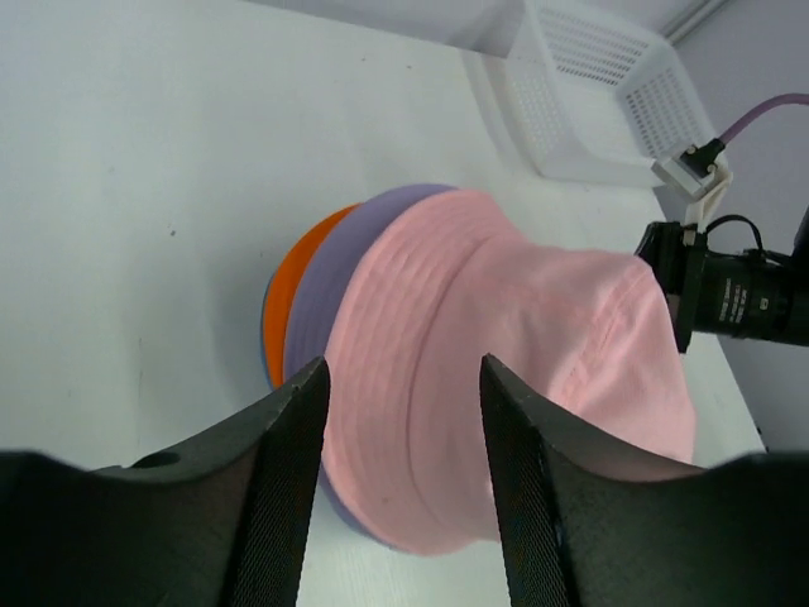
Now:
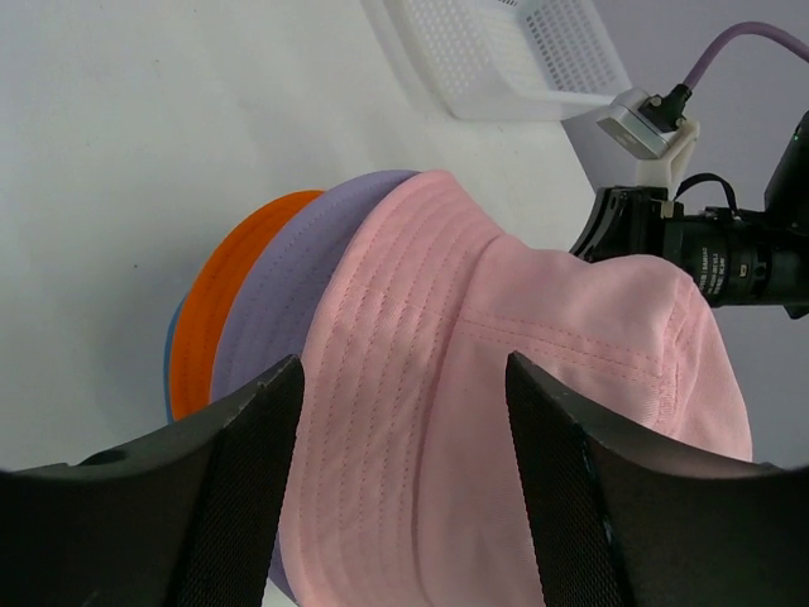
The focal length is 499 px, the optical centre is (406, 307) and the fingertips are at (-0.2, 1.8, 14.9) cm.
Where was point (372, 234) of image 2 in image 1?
[406, 222]
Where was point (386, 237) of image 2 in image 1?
[416, 224]
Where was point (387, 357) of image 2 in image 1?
[404, 292]
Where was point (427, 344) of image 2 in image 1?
[433, 291]
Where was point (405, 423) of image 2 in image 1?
[409, 343]
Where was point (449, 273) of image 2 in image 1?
[458, 249]
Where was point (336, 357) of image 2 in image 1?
[368, 292]
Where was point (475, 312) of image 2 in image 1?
[469, 273]
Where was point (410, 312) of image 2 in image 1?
[424, 267]
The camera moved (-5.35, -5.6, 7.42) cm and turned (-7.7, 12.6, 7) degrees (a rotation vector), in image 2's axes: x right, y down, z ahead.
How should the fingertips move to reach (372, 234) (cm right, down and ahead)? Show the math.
In image 1: (406, 222)
Lens distortion: small
Without the rotation = (406, 222) rotated by (7.7, -12.6, -7) degrees = (277, 155)
Disparity in x = 277 − 372 = -95 px
Pixels from centre = 277 − 406 = -129 px
Depth = (focal length × move right − pixels from centre × move ahead) / disparity = (499 × (-5.35) − (-129) × 7.42) / (-95) = (-2669.65 − (-957.18)) / (-95) = -1712.47 / (-95) = 18.0 cm
Right of the camera = (x − centre x) × depth / focal length = (372 − 406) × 18.0 / 499 = -1.2 cm
Down from the camera = (y − centre y) × depth / focal length = (234 − 307) × 18.0 / 499 = -2.6 cm
Offset = (right, down, depth) − fingertips = (-1.2, -2.6, 18.0) − (-0.2, 1.8, 14.9) = (-1.0, -4.4, 3.1) cm
Between the fingers? no
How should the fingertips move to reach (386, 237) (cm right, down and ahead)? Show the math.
In image 1: (416, 224)
Lens distortion: small
Without the rotation = (416, 224) rotated by (7.7, -12.6, -7) degrees = (288, 157)
Disparity in x = 288 − 386 = -98 px
Pixels from centre = 288 − 406 = -118 px
Depth = (focal length × move right − pixels from centre × move ahead) / disparity = (499 × (-5.35) − (-118) × 7.42) / (-98) = (-2669.65 − (-875.56)) / (-98) = -1794.09 / (-98) = 18.3 cm
Right of the camera = (x − centre x) × depth / focal length = (386 − 406) × 18.3 / 499 = -0.7 cm
Down from the camera = (y − centre y) × depth / focal length = (237 − 307) × 18.3 / 499 = -2.6 cm
Offset = (right, down, depth) − fingertips = (-0.7, -2.6, 18.3) − (-0.2, 1.8, 14.9) = (-0.5, -4.4, 3.4) cm
Between the fingers? no
